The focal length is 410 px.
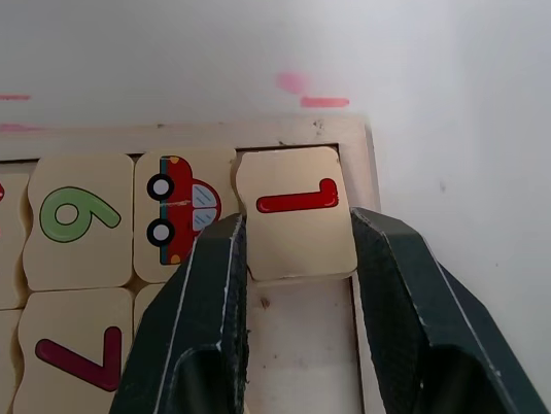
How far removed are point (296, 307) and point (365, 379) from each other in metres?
0.025

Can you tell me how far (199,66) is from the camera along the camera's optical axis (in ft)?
0.398

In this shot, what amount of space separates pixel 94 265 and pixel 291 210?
2.10 inches

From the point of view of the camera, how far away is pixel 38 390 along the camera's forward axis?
0.096 meters

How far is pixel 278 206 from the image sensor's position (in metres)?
0.107

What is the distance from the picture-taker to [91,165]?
0.359 ft

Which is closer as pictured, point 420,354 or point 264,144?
point 420,354

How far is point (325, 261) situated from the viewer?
0.105m

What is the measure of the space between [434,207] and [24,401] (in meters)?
0.118

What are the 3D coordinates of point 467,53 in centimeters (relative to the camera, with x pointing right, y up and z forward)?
(6.0, 4.8, 12.6)

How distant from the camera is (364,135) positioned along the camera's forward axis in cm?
11.7

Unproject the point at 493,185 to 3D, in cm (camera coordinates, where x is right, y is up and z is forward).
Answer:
(6.3, 0.6, 11.8)

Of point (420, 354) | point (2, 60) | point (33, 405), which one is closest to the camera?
point (420, 354)

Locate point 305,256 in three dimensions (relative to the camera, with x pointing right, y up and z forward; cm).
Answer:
(0.8, -1.3, 10.5)

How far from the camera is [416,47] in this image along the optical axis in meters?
0.126

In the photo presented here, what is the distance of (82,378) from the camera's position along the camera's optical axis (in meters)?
0.097

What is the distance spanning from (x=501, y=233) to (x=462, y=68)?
0.168 feet

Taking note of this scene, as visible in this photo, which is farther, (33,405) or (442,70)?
(442,70)

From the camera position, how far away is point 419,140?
120 mm

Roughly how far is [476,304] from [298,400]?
0.178 ft

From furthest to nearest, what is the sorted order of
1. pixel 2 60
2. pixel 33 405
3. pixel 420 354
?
1. pixel 2 60
2. pixel 33 405
3. pixel 420 354

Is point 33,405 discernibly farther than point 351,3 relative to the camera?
No
